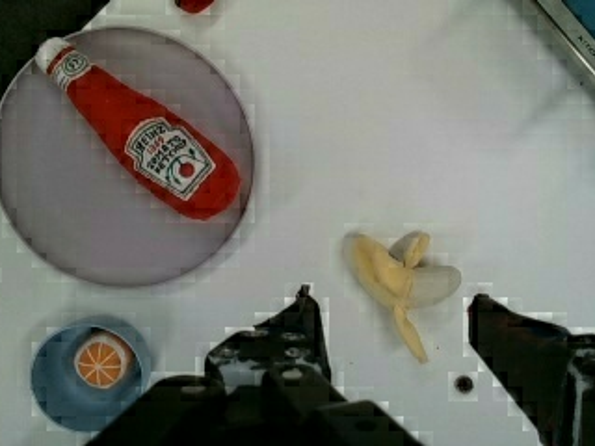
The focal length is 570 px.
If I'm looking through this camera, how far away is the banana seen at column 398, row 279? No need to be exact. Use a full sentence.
The range from the camera to the banana seen at column 398, row 279 is 22 inches.
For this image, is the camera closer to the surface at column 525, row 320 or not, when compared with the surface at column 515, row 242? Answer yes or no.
yes
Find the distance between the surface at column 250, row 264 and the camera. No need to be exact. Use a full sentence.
The distance between the lens and the surface at column 250, row 264 is 23 inches.
